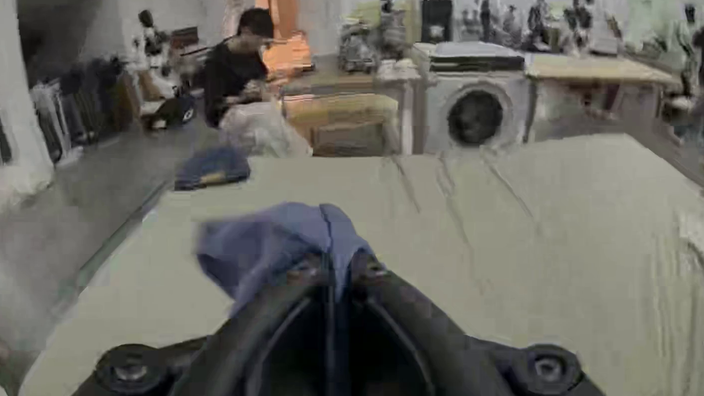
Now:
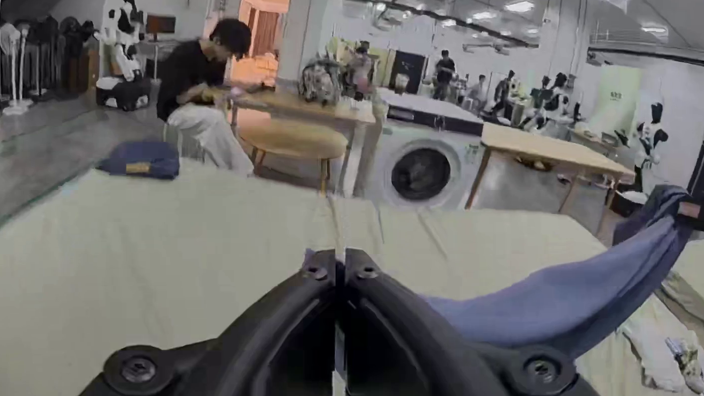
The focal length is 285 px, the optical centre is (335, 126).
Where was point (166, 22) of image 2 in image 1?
[189, 34]
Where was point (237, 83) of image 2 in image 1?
[279, 72]
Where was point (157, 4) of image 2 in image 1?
[176, 20]
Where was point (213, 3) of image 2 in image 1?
[228, 2]
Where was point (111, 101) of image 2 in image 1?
[159, 123]
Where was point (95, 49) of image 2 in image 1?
[129, 80]
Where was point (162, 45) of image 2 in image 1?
[193, 56]
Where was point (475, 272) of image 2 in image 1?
[546, 204]
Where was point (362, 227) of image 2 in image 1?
[432, 181]
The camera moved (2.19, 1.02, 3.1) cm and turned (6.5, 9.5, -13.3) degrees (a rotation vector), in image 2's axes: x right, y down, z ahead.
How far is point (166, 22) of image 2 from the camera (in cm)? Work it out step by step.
In image 1: (189, 34)
Lens distortion: too large to triangulate
Depth by eye ≈ 456.1 cm
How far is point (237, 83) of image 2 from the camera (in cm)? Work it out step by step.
In image 1: (279, 72)
Lens distortion: small
With the camera's turn undone = (279, 72) rotated by (-6.5, -9.5, 13.3) degrees = (241, 86)
Disparity in x = 241 - 237 = 4 px, too small to triangulate
Depth by eye ≈ 173.7 cm
